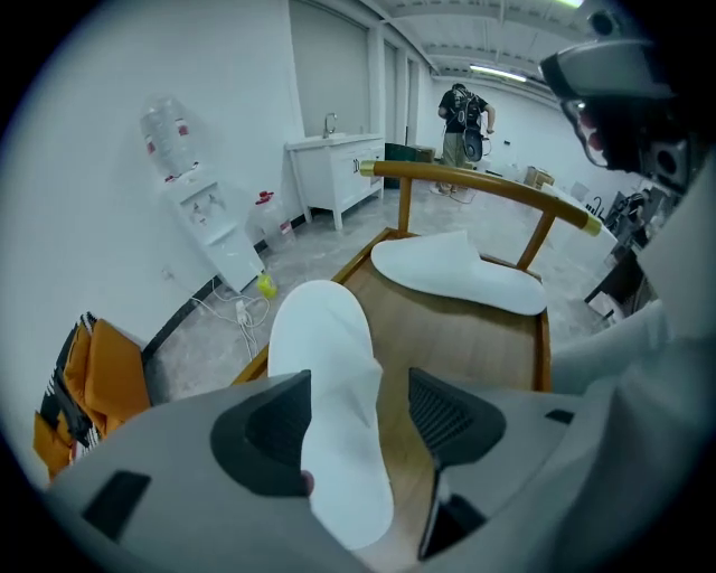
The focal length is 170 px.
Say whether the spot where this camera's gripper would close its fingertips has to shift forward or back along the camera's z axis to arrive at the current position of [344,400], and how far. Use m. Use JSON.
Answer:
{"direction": "forward", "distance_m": 0.028}

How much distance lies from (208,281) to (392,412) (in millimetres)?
1545

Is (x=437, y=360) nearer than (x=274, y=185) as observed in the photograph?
Yes

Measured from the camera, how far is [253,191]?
1.111m

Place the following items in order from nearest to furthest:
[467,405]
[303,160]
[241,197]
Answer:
1. [467,405]
2. [241,197]
3. [303,160]

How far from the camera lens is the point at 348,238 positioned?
4.823ft

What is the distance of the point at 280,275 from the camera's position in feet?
3.926

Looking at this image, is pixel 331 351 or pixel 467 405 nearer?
pixel 467 405

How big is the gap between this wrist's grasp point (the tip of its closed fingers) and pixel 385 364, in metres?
0.062

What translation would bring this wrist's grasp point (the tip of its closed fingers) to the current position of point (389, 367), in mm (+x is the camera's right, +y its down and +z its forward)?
(24, 28, 51)

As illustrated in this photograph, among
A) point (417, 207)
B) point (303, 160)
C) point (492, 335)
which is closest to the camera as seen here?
point (492, 335)

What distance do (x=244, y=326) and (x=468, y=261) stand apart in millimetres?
1152

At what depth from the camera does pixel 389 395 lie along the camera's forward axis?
14.3 cm

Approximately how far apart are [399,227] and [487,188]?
165 millimetres

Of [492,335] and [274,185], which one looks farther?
[274,185]

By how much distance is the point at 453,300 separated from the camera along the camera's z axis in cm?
20.9

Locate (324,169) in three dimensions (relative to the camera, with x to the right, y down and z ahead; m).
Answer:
(-0.272, -0.949, 1.174)

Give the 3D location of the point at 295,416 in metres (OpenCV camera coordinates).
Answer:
(-0.032, 0.065, 0.070)

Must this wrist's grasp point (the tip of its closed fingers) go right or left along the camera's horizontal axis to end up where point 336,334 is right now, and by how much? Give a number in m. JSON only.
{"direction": "left", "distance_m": 0.030}

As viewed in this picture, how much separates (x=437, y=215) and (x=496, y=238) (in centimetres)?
67.3

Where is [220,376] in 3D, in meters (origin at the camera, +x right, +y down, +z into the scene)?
(-0.766, 0.493, 0.717)

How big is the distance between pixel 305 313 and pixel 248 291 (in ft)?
3.923

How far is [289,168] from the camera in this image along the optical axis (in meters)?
1.268

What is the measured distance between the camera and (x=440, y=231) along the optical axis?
1.498 metres

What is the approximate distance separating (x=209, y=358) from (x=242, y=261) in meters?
0.669

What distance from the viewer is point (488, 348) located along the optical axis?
0.160 m

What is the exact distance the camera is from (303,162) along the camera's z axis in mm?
1203
